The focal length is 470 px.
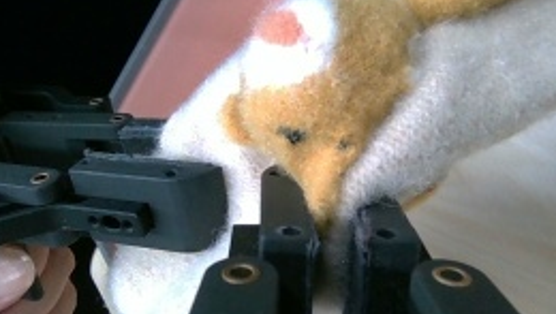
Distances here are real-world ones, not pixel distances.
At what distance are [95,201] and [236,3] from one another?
1.107 feet

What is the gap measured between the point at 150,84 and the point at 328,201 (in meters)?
0.34

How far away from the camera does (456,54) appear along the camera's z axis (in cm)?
10.8

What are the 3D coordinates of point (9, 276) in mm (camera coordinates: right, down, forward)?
(-83, 37, 140)

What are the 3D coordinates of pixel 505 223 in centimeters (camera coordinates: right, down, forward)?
(10.7, 3.1, 22.0)

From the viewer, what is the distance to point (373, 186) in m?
0.10

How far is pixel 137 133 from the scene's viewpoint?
151 mm

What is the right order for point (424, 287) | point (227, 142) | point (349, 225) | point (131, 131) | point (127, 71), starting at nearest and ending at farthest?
point (424, 287) → point (349, 225) → point (227, 142) → point (131, 131) → point (127, 71)

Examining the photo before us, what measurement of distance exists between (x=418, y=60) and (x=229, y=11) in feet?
1.14

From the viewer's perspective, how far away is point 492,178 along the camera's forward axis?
232mm

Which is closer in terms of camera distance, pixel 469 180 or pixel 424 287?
pixel 424 287

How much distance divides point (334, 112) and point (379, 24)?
0.03m

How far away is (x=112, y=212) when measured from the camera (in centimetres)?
12.1

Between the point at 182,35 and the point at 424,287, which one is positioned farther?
the point at 182,35

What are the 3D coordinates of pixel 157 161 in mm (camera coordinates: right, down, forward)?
(-33, 1, 128)

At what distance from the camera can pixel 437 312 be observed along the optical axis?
5.8cm

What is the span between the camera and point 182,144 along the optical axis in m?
0.13

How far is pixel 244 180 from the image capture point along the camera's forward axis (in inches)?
4.63

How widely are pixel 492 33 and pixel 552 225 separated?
0.14 meters

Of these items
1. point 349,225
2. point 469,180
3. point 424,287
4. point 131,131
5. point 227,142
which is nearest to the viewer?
point 424,287

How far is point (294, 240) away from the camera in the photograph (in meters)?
0.08

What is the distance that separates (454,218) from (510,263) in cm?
3.5

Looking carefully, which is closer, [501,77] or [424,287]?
[424,287]
